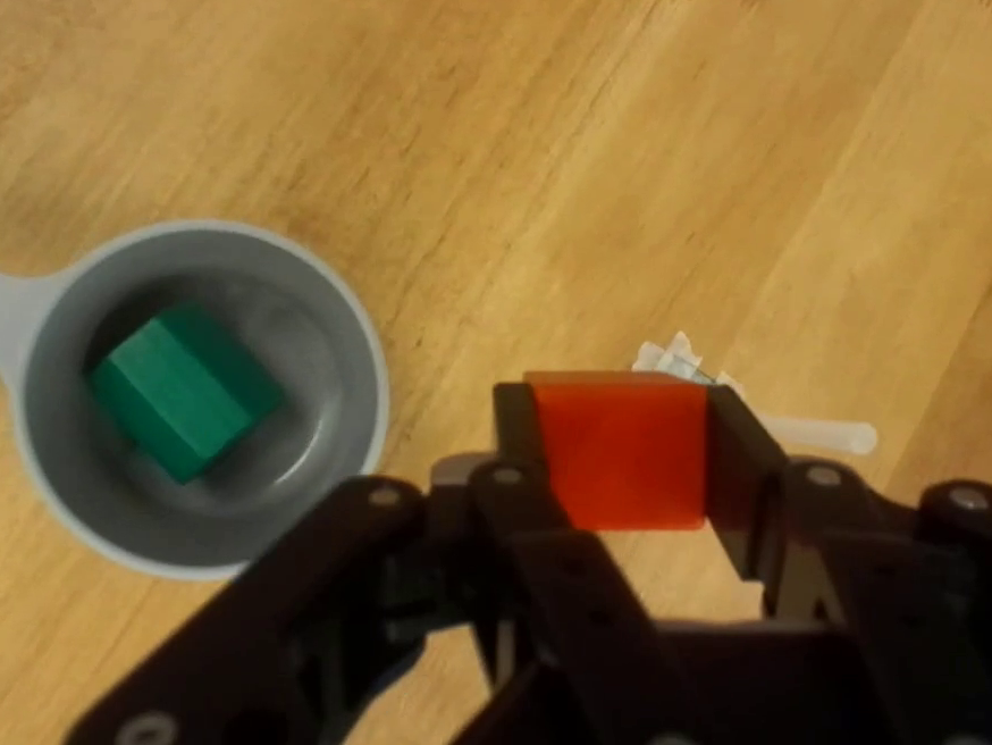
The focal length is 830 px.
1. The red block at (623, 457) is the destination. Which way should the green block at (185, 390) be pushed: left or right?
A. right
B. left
A
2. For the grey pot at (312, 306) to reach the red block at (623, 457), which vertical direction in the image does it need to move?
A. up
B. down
B
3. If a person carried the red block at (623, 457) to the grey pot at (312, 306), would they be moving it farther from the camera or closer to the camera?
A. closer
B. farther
B
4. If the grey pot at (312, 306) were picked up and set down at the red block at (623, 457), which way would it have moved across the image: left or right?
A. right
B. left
A
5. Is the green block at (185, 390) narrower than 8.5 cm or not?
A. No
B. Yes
B
